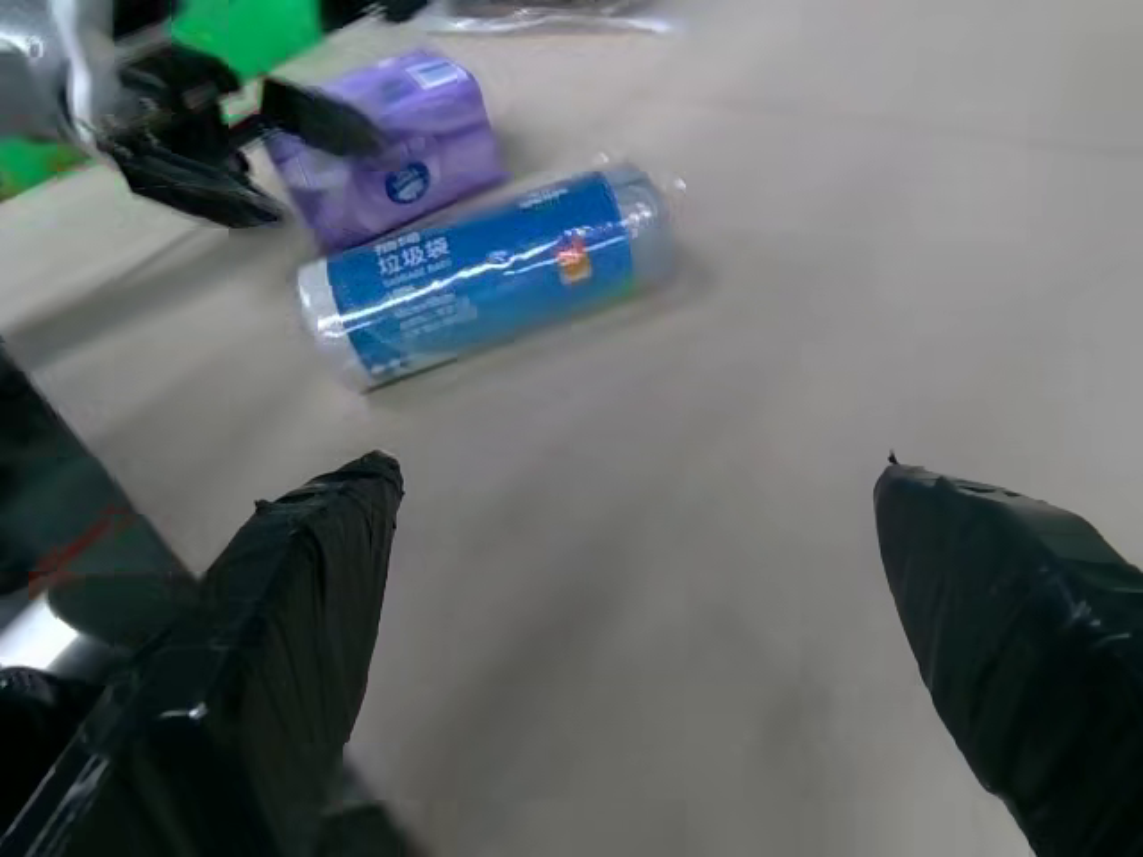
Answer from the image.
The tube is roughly 2 in across.
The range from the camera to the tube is 11 in.
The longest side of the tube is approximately 6 in.
